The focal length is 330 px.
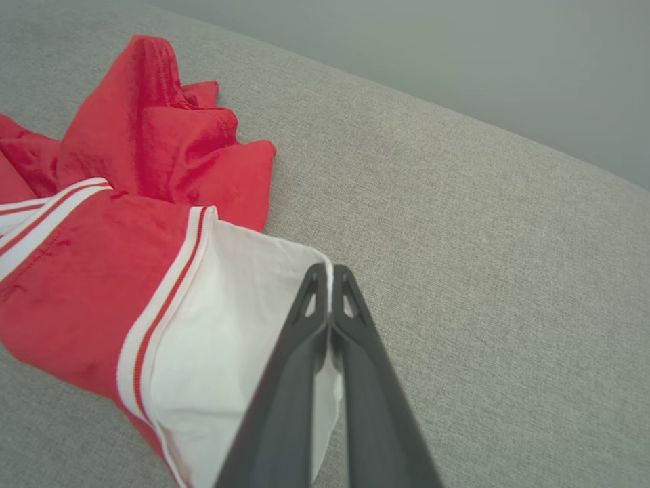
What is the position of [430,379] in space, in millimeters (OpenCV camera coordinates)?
(65, 83, 206)

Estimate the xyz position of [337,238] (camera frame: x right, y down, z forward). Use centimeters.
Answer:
(0.9, -0.4, 24.5)

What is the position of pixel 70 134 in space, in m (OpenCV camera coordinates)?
(-0.166, -0.071, 0.208)

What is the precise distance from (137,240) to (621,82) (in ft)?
1.887

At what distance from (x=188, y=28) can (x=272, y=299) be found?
1.227 ft

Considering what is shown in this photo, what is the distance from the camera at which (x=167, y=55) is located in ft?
0.840

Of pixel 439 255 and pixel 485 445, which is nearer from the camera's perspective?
pixel 485 445

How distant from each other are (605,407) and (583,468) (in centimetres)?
4.5

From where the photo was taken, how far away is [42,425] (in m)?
0.172

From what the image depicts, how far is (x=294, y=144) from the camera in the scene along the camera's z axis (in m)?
0.287

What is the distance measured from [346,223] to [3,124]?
0.275 m

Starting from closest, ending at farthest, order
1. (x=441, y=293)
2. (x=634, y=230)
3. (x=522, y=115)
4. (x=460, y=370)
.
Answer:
(x=460, y=370)
(x=441, y=293)
(x=634, y=230)
(x=522, y=115)

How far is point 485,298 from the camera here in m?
0.239

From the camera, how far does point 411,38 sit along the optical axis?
49.1cm

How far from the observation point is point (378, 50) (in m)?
0.527

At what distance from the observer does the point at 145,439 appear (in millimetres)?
172

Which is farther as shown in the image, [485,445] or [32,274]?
[485,445]

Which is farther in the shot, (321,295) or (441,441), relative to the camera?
(441,441)

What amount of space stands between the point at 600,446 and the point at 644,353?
0.287 feet

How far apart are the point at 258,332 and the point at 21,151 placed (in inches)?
9.21

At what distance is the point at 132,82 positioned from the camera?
23.2cm

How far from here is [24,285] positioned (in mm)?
169

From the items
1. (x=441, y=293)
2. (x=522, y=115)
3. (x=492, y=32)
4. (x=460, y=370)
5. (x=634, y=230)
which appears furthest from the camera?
(x=522, y=115)
